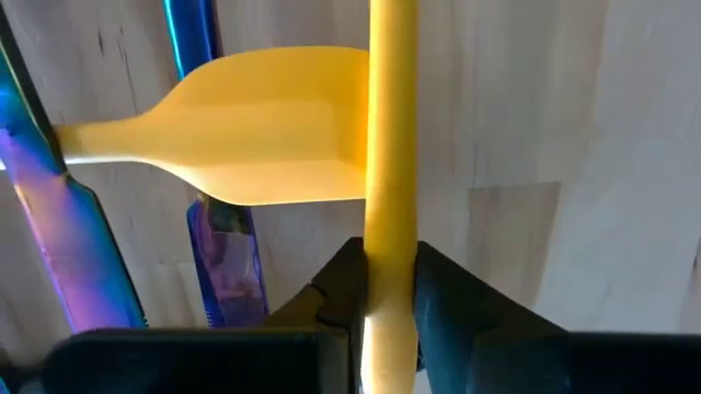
[request] From where the camera is, is the spot at (x=538, y=164) the more distant one compared to the spot at (x=94, y=258)?
[reply] yes
[request] Camera distance of the spot at (x=211, y=153) in centimeters? Answer in a sentence.
[reply] That's 9 cm.
[request] What's the range from the camera to the spot at (x=208, y=199) in centimeters? Tell me briefly.
[reply] About 10 cm.
[request] Measure the spot at (x=94, y=258) to the spot at (x=208, y=199), straight line. Use centimeters. Tell me briefly.
[reply] Somewhere around 3 cm.
[request] distance camera the spot at (x=456, y=21)
Use centimeters. Tell me briefly.
[reply] Looks like 10 cm.
[request] Using depth, how far is the spot at (x=211, y=153) from the spot at (x=291, y=124) in centimeters? Answer in a sentence.
[reply] The distance is about 2 cm.
[request] Work out how far the spot at (x=291, y=124) is from the camera's viewpoint. Use centimeters. Tell me briefly.
[reply] Approximately 8 cm.
